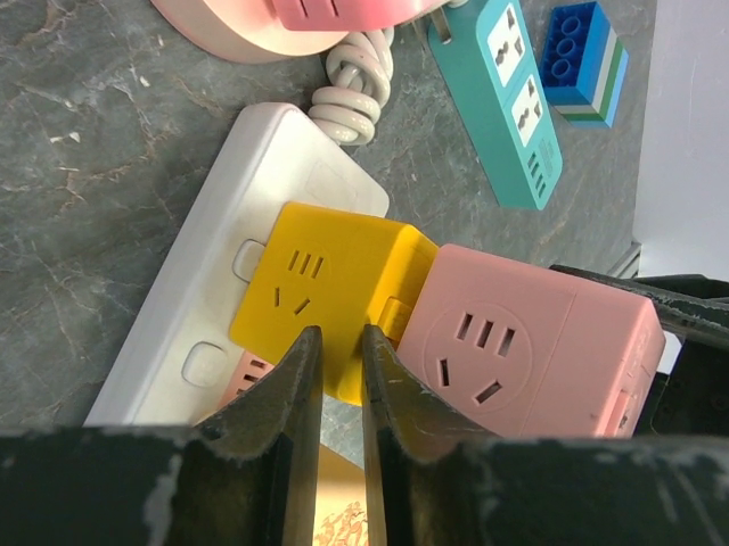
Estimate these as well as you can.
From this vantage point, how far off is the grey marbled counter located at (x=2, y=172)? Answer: 5.7in.
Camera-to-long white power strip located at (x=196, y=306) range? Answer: 6.8in.
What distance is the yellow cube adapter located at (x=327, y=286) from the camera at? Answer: 6.4in.
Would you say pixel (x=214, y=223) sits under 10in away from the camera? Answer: Yes.
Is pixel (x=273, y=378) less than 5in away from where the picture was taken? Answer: Yes.
